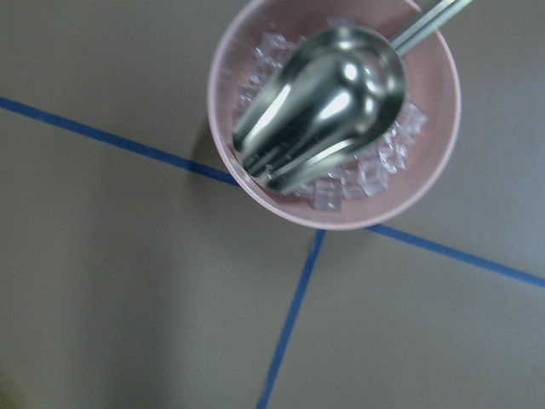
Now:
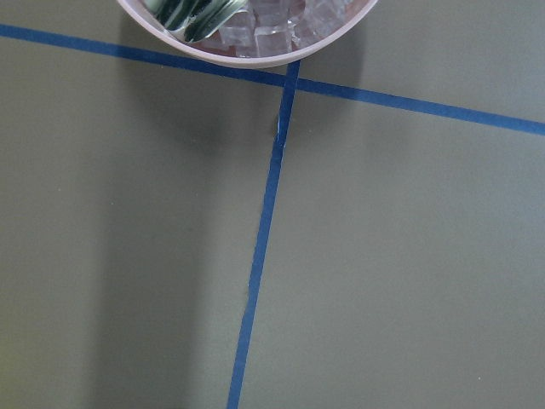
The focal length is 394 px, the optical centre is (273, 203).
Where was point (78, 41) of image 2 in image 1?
[155, 151]
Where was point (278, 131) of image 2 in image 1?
[312, 250]
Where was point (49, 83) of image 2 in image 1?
[123, 183]
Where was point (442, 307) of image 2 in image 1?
[420, 407]
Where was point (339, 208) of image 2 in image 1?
[350, 318]
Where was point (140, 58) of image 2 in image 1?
[206, 173]
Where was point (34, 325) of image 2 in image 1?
[71, 392]
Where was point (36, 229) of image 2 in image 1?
[88, 307]
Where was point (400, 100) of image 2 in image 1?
[410, 237]
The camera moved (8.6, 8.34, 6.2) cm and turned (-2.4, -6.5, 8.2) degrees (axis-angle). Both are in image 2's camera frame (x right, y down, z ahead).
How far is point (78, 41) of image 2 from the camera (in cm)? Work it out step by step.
Match in image 1: (155, 151)
Lens distortion: small
Corrected for the turn = (155, 151) rotated by (2.4, 6.5, -8.2) degrees = (195, 150)
Shift in x = 195 − 78 = 117 px
Pixels from centre = 195 − 273 = -78 px
Depth = (focal length × move right − pixels from centre × move ahead) / shift = (394 × 8.6 − (-78) × 6.2) / 117 = (3388.4 − (-483.6)) / 117 = 3872 / 117 = 33.1 cm
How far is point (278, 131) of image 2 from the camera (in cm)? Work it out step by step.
Match in image 1: (312, 250)
Lens distortion: small
Corrected for the turn = (312, 250) rotated by (2.4, 6.5, -8.2) degrees = (363, 225)
Shift in y = 225 − 131 = 94 px
Pixels from centre = 225 − 203 = 22 px
Depth = (focal length × move down − pixels from centre × move ahead) / shift = (394 × 8.34 − 22 × 6.2) / 94 = (3285.96 − 136.4) / 94 = 3149.56 / 94 = 33.5 cm
